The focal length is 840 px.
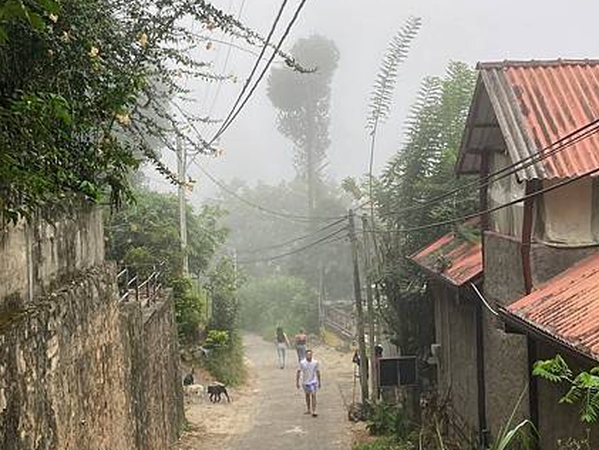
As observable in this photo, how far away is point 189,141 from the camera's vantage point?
13590mm

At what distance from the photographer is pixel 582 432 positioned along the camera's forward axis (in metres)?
8.82

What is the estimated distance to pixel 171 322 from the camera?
18628 mm

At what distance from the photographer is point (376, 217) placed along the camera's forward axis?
902 inches

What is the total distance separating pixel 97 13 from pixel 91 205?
92.9 inches

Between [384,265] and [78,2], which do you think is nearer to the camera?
[78,2]

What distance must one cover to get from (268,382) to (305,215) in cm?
3218

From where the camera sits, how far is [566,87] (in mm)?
12585

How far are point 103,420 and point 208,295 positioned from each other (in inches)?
721

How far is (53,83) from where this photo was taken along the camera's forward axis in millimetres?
8561

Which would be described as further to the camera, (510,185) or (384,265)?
(384,265)

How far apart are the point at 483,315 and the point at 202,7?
6779mm

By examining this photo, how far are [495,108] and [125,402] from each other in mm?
6566

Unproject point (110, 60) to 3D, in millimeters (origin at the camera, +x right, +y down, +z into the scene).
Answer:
(-2279, -1976, 10151)

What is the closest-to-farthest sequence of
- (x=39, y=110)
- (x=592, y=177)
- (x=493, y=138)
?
(x=39, y=110)
(x=592, y=177)
(x=493, y=138)

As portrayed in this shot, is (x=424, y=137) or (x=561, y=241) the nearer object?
(x=561, y=241)

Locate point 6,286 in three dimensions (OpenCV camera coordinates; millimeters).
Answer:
(-2512, 530, 7132)

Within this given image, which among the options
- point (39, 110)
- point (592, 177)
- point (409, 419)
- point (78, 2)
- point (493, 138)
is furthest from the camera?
point (409, 419)

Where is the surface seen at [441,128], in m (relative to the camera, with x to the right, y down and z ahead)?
(3.26, -2.20, 19.49)

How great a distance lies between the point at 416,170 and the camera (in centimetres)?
1975

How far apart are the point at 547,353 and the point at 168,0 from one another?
6774 mm

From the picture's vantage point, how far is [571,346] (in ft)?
27.2

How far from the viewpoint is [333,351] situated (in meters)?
38.8
